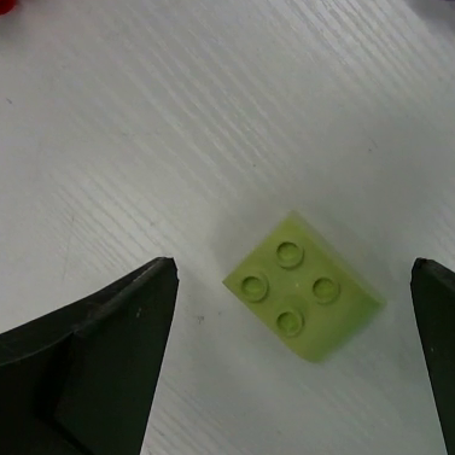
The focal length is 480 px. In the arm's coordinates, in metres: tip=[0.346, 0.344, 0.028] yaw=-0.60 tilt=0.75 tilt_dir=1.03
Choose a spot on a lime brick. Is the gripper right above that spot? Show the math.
Lime brick: pixel (293, 283)
Where the gripper would land: (292, 266)
Error right in the image ≈ 0.000 m
Error up in the image ≈ -0.006 m
Image right, in the arm's axes = (cos(yaw), sin(yaw)) = (cos(-0.60), sin(-0.60)) = (0.825, -0.565)
Image up, in the arm's axes = (-sin(yaw), cos(yaw)) = (0.565, 0.825)
Move = error right · image right + error up · image up = 0.000 · (0.825, -0.565) + (-0.006) · (0.565, 0.825) = (-0.003, -0.005) m
Goal = tip + move = (0.346, 0.344) + (-0.003, -0.005) = (0.343, 0.339) m
Length of the move = √((-0.003)² + (-0.005)²) = 0.006 m
Lined up (within 0.02 m)? 0.006 < 0.02, so yes
